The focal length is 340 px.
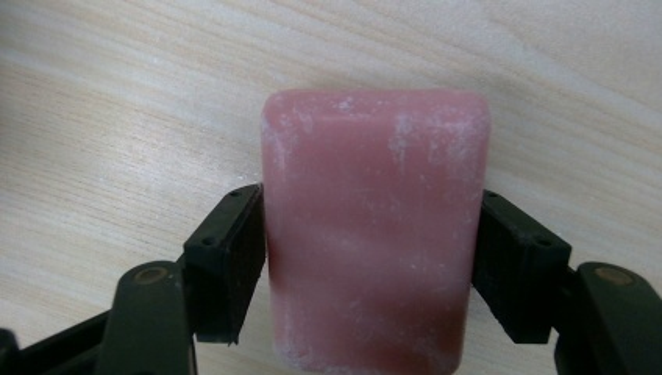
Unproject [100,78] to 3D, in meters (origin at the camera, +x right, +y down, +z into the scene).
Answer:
(-0.073, -0.035, 0.107)

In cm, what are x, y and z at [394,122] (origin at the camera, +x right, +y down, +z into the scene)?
(1.3, -1.3, 6.8)

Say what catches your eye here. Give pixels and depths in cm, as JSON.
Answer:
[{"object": "pink soap bar", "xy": [375, 196], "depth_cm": 7.2}]

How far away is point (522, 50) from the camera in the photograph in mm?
94

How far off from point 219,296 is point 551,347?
0.097 m

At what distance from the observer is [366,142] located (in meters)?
0.069

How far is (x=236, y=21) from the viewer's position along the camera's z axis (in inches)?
3.87

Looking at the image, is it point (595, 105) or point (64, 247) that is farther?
point (64, 247)

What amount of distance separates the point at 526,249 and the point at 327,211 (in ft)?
0.135

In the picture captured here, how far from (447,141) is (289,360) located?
64 mm

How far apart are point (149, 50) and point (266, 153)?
0.061 meters

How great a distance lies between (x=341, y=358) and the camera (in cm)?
8.1

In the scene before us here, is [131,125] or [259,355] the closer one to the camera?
[131,125]

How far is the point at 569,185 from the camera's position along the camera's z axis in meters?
0.103

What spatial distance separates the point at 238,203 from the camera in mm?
84

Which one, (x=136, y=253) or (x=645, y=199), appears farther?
(x=136, y=253)

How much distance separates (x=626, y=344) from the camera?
49 millimetres

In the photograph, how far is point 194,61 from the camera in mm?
103
